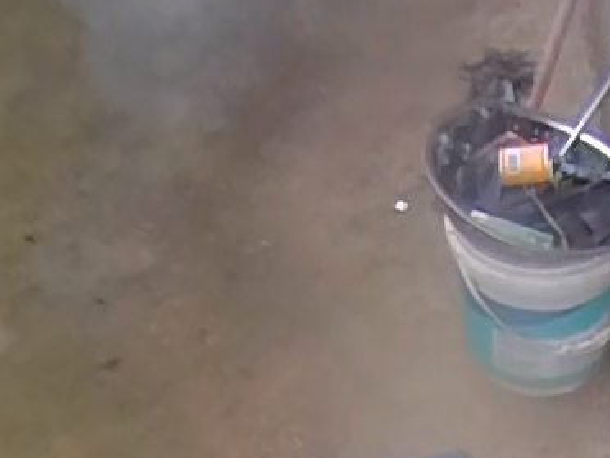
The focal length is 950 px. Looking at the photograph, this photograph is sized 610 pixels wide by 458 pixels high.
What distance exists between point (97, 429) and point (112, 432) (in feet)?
0.10

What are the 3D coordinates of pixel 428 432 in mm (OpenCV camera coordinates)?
(227, 372, 1730)

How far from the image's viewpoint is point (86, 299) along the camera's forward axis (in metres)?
2.00

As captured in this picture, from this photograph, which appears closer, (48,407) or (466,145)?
(466,145)

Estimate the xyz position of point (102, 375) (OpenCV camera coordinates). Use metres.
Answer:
(-0.398, 0.288, 1.895)

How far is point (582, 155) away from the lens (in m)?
1.62

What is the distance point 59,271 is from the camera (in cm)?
206.8

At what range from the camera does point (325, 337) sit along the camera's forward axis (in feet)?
6.21

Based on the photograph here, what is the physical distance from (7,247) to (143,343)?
1.403ft

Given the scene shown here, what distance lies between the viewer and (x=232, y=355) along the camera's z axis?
188.7 centimetres

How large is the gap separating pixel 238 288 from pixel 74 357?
1.176 feet

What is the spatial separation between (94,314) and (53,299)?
10.0 centimetres

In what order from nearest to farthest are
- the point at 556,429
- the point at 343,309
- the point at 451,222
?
the point at 451,222 < the point at 556,429 < the point at 343,309

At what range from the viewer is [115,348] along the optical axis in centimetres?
193.3

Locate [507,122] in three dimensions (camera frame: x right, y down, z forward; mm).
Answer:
(341, -179, 1591)

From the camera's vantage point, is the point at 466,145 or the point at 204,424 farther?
the point at 204,424

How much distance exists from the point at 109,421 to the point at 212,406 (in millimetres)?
197

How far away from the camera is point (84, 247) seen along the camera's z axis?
2.13 meters

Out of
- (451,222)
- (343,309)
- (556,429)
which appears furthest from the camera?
(343,309)

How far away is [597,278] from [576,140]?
27.4 centimetres

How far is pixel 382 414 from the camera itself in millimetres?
1770

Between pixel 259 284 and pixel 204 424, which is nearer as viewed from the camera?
pixel 204 424

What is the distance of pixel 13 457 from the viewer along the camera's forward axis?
179.4 centimetres
